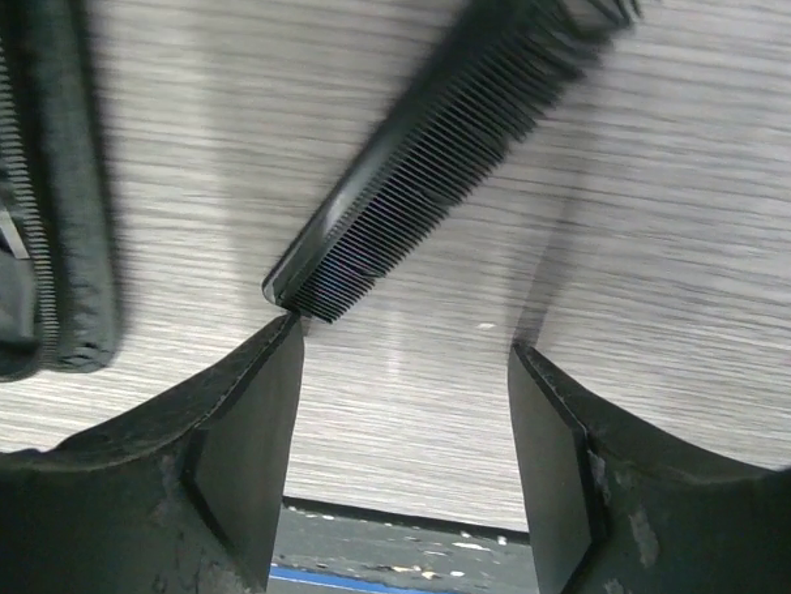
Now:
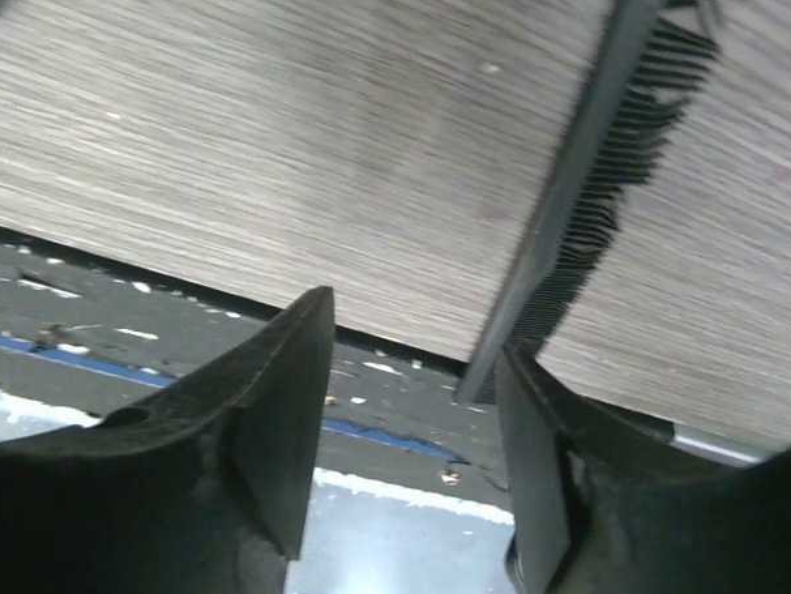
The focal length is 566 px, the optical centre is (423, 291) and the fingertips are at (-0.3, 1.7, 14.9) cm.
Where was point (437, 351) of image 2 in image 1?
[518, 528]
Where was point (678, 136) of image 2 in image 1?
[673, 344]
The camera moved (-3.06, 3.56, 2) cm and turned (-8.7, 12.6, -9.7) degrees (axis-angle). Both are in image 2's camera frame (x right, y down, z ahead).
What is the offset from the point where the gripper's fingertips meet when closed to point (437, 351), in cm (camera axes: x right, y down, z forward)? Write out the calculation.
In image 1: (518, 528)
Lens distortion: small
Corrected for the turn = (518, 528) rotated by (8.7, -12.6, 9.7) degrees = (359, 433)
Parallax in y = 433 − 351 = 82 px
Pixels from centre = 433 − 291 = 142 px
Depth = (focal length × move down − pixels from centre × move ahead) / parallax = (566 × 3.56 − 142 × 2) / 82 = (2014.96 − 284) / 82 = 1730.96 / 82 = 21.1 cm
Right of the camera = (x − centre x) × depth / focal length = (437 − 423) × 21.1 / 566 = 0.5 cm
Down from the camera = (y − centre y) × depth / focal length = (351 − 291) × 21.1 / 566 = 2.2 cm
From the fingertips = (right, down, depth) − fingertips = (0.5, 2.2, 21.1) − (-0.3, 1.7, 14.9) = (0.8, 0.5, 6.2) cm
Between the fingers? no
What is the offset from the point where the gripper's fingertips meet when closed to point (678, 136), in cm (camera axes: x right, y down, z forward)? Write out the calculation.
In image 1: (673, 344)
Lens distortion: small
Corrected for the turn = (673, 344) rotated by (8.7, -12.6, 9.7) degrees = (530, 286)
Parallax in y = 286 − 136 = 150 px
Pixels from centre = 286 − 291 = -5 px
Depth = (focal length × move down − pixels from centre × move ahead) / parallax = (566 × 3.56 − (-5) × 2) / 150 = (2014.96 − (-10)) / 150 = 2024.96 / 150 = 13.5 cm
Right of the camera = (x − centre x) × depth / focal length = (678 − 423) × 13.5 / 566 = 6.1 cm
Down from the camera = (y − centre y) × depth / focal length = (136 − 291) × 13.5 / 566 = -3.7 cm
From the fingertips = (right, down, depth) − fingertips = (6.1, -3.7, 13.5) − (-0.3, 1.7, 14.9) = (6.4, -5.4, -1.4) cm
Between the fingers? no
